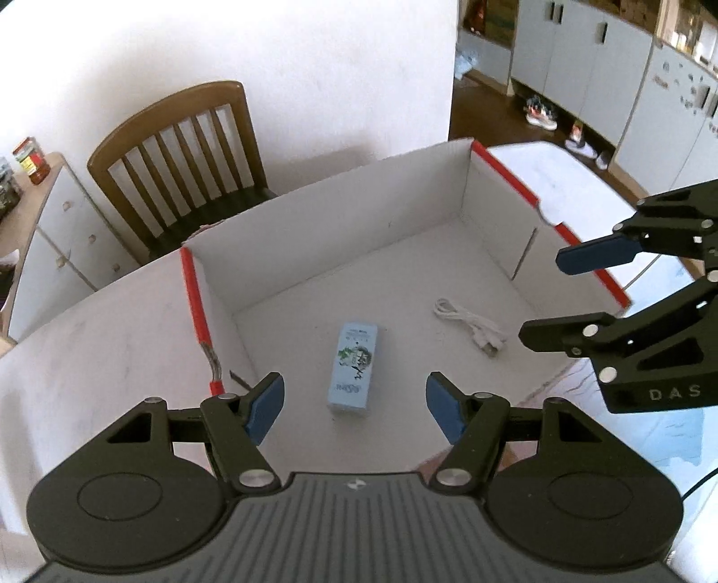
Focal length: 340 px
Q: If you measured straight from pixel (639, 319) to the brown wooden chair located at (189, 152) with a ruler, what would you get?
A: Approx. 999 mm.
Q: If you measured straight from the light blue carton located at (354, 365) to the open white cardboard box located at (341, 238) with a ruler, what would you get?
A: Approx. 125 mm.
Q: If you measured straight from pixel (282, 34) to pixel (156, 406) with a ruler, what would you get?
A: Approx. 970 mm.
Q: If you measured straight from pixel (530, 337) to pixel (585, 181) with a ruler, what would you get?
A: Approx. 431 mm.
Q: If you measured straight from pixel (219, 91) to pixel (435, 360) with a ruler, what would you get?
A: Approx. 806 mm.
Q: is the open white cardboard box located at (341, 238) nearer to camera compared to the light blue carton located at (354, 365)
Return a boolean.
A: False
